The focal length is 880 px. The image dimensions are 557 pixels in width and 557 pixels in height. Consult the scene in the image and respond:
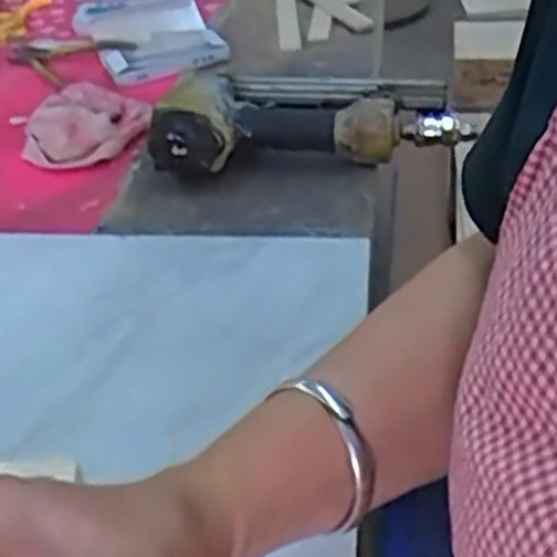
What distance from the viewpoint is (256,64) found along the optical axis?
87.6cm

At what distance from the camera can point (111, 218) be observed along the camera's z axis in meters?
0.692

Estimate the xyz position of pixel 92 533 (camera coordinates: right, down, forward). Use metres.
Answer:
(-0.057, 0.078, 0.276)

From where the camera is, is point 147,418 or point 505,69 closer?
point 147,418

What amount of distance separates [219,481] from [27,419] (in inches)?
8.91

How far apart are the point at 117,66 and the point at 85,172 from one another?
180 mm

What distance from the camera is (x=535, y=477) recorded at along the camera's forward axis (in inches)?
10.23

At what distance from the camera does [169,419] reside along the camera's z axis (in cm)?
49.8

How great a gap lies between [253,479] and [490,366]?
0.098 m

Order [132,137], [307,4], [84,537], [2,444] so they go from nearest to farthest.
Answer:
[84,537] → [2,444] → [132,137] → [307,4]

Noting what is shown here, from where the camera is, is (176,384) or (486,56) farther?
(486,56)

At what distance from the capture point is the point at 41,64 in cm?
94.7

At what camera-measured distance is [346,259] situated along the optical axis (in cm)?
60.4

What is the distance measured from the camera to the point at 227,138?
694 millimetres

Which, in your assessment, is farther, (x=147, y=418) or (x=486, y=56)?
(x=486, y=56)

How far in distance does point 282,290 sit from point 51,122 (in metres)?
0.317

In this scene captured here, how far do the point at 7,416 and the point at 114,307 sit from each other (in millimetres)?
102

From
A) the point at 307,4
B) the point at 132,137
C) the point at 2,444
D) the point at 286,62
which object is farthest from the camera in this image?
the point at 307,4

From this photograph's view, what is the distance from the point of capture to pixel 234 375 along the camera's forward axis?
52.2 cm

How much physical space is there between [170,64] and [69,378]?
456 mm

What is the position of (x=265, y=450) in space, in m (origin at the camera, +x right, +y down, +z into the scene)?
(-0.005, 0.064, 0.339)

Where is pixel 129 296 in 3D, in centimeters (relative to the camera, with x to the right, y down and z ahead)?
(-9.9, 1.2, 58.7)

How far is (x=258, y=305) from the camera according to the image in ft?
1.875
